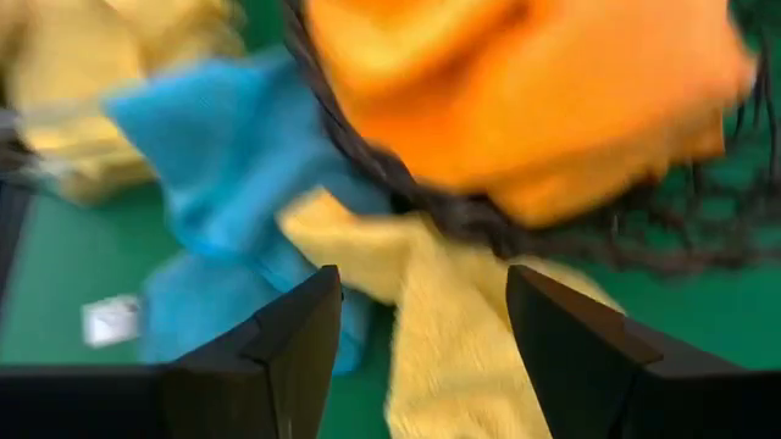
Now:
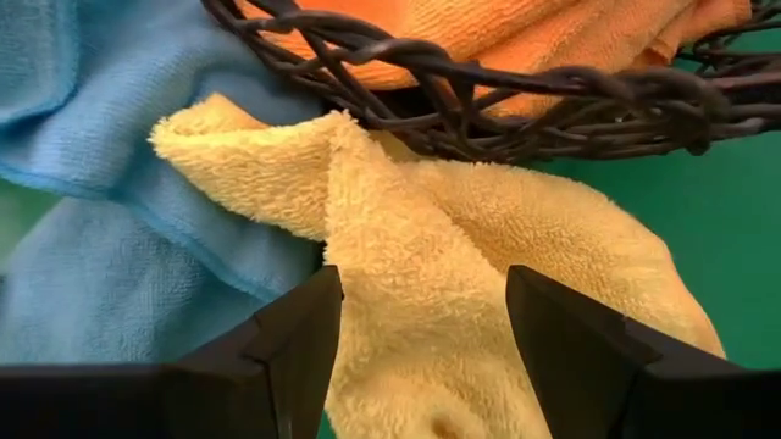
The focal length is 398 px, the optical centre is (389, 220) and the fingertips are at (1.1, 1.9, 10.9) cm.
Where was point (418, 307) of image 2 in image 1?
[458, 363]
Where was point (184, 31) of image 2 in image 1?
[302, 140]
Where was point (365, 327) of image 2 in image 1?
[422, 374]
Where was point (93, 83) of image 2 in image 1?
[243, 180]
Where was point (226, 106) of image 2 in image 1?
[331, 201]
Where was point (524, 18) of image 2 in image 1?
[549, 163]
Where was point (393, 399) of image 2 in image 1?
[436, 423]
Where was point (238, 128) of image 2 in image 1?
[343, 223]
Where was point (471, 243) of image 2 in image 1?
[497, 316]
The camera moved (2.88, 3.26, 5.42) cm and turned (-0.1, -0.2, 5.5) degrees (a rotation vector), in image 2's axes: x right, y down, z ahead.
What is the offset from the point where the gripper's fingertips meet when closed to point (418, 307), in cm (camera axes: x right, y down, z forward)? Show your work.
Same point in image 1: (458, 363)
Lens distortion: small
Corrected for the turn = (458, 363) rotated by (0.1, 0.2, -5.5) degrees = (473, 355)
Parallax in x = 473 − 418 = 55 px
Pixels from centre = 473 − 389 = 84 px
Depth = (focal length × move right − pixels from centre × move ahead) / parallax = (398 × 2.88 − 84 × 5.42) / 55 = (1146.24 − 455.28) / 55 = 690.96 / 55 = 12.6 cm
Right of the camera = (x − centre x) × depth / focal length = (418 − 389) × 12.6 / 398 = 0.9 cm
Down from the camera = (y − centre y) × depth / focal length = (307 − 220) × 12.6 / 398 = 2.8 cm
Offset = (right, down, depth) − fingertips = (0.9, 2.8, 12.6) − (1.1, 1.9, 10.9) = (-0.2, 0.9, 1.7) cm
If I closed now, would that point be between the fingertips? maybe
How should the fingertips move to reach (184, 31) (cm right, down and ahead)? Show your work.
Same point in image 1: (302, 140)
Lens distortion: small
Corrected for the turn = (302, 140) rotated by (0.1, 0.2, -5.5) degrees = (296, 148)
Parallax in y = 148 − 31 = 117 px
Pixels from centre = 148 − 220 = -72 px
Depth = (focal length × move down − pixels from centre × move ahead) / parallax = (398 × 3.26 − (-72) × 5.42) / 117 = (1297.48 − (-390.24)) / 117 = 1687.72 / 117 = 14.4 cm
Right of the camera = (x − centre x) × depth / focal length = (184 − 389) × 14.4 / 398 = -7.4 cm
Down from the camera = (y − centre y) × depth / focal length = (31 − 220) × 14.4 / 398 = -6.8 cm
Offset = (right, down, depth) − fingertips = (-7.4, -6.8, 14.4) − (1.1, 1.9, 10.9) = (-8.5, -8.7, 3.5) cm
If I closed now, would that point be between the fingertips? no
